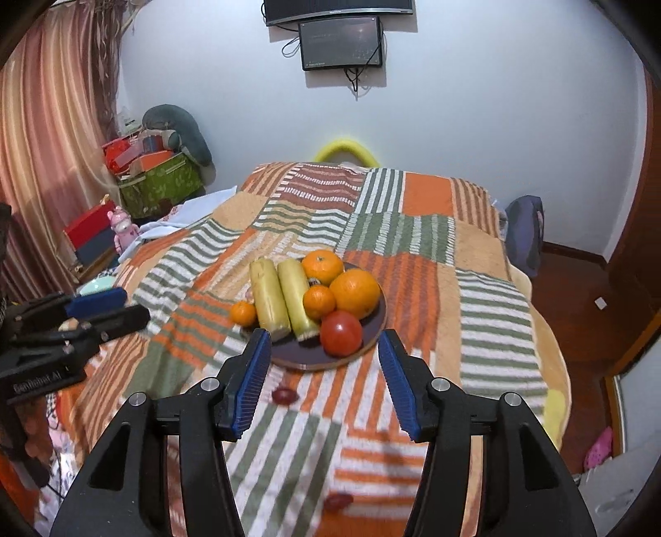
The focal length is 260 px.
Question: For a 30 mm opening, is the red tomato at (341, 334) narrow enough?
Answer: No

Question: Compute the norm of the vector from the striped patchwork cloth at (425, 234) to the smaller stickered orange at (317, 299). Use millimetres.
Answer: 268

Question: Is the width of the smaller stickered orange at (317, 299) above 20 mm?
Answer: Yes

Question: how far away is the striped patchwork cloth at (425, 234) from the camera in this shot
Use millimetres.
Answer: 434

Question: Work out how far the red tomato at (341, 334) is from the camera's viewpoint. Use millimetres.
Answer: 262

